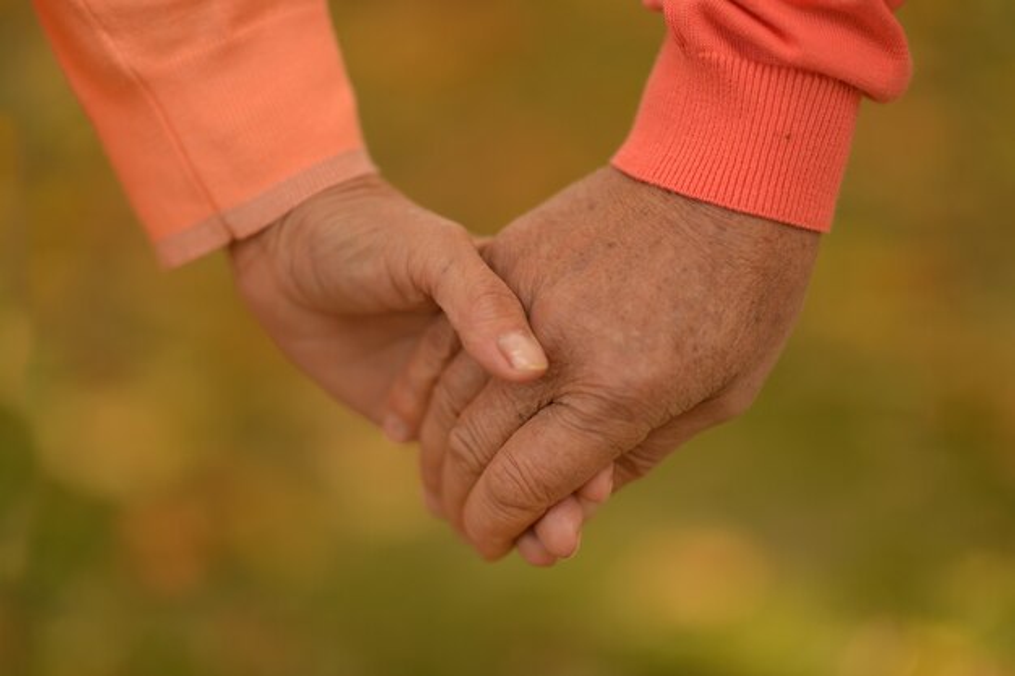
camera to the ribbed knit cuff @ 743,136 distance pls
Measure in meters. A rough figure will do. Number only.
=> 0.71
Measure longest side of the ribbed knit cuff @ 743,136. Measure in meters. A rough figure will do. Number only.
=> 0.08
